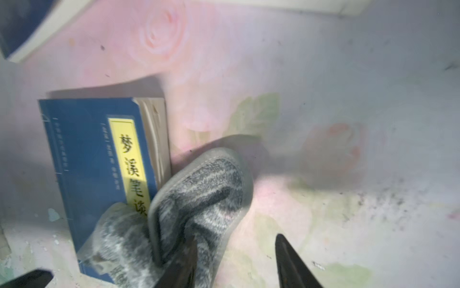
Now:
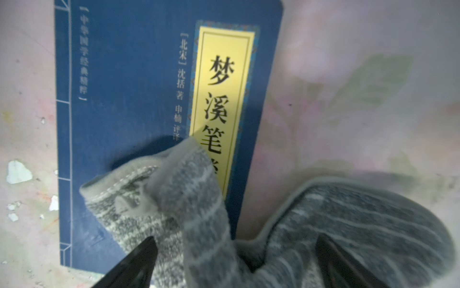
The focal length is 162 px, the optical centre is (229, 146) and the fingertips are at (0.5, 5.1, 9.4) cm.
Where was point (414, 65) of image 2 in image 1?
[282, 100]
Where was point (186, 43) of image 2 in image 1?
[105, 129]
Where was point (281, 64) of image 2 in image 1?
[176, 122]
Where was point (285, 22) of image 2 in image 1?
[167, 93]
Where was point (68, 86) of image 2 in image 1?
[58, 164]
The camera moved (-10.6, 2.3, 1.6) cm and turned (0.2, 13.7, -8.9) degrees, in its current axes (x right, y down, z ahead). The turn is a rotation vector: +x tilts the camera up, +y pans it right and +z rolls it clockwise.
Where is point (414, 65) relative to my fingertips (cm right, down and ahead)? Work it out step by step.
Match in image 1: (282, 100)
Lens distortion: small
Corrected for the turn = (282, 100) rotated by (-0.2, -13.7, 8.9) degrees = (248, 108)
Shift in x = 248 − 414 = -166 px
Pixels from centre = 248 − 229 = 19 px
Depth = (focal length × move right − pixels from centre × move ahead) ÷ shift = (162 × (-10.6) − 19 × 1.6) ÷ (-166) = (-1717.2 − 30.4) ÷ (-166) = -1747.6 ÷ (-166) = 10.5 cm
Right of the camera ≈ 12.1 cm
Down from the camera ≈ -4.9 cm
Offset = (right, down, depth) − fingertips = (12.1, -4.9, 10.5) − (0.5, 5.1, 9.4) = (11.6, -10.0, 1.1) cm
Would closing now pinch that exact spot? no
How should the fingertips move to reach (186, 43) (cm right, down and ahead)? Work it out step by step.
Match in image 1: (105, 129)
Lens distortion: small
Corrected for the turn = (105, 129) rotated by (-0.2, -13.7, 8.9) degrees = (34, 98)
Shift in x = 34 − 186 = -152 px
Pixels from centre = 34 − 229 = -195 px
Depth = (focal length × move right − pixels from centre × move ahead) ÷ shift = (162 × (-10.6) − (-195) × 1.6) ÷ (-152) = (-1717.2 − (-312)) ÷ (-152) = -1405.2 ÷ (-152) = 9.2 cm
Right of the camera ≈ -2.5 cm
Down from the camera ≈ -5.5 cm
Offset = (right, down, depth) − fingertips = (-2.5, -5.5, 9.2) − (0.5, 5.1, 9.4) = (-3.0, -10.6, -0.2) cm
Would closing now pinch that exact spot? no
